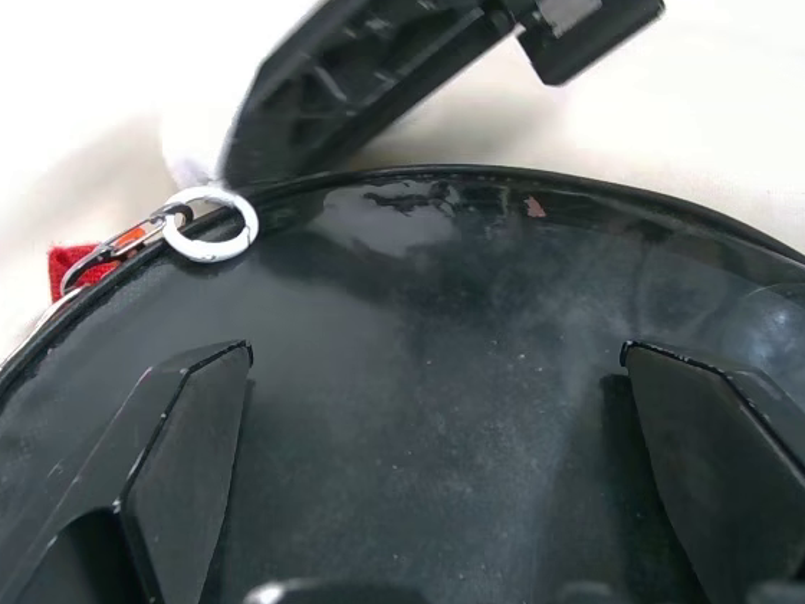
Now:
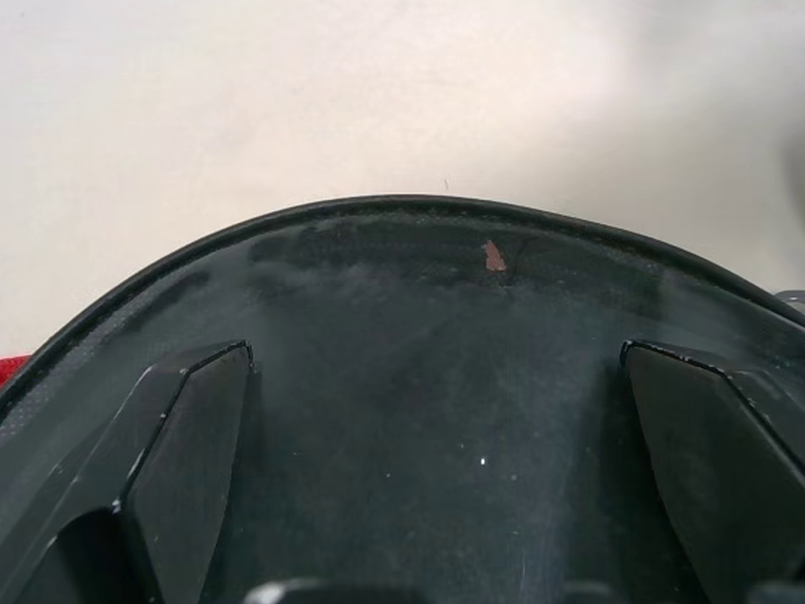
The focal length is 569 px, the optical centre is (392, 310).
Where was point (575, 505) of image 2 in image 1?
moved
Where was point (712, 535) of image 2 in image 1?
on the gripper
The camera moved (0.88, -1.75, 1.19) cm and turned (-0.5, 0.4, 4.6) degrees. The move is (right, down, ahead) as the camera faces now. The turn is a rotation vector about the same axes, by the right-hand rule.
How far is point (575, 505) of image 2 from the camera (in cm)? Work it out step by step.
Match in image 1: it moved, so can't triangulate
Estimated depth ≈ 9.1 cm
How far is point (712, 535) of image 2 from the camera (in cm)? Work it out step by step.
Match in image 1: it moves with the camera, so can't triangulate
Estimated depth ≈ 7.7 cm
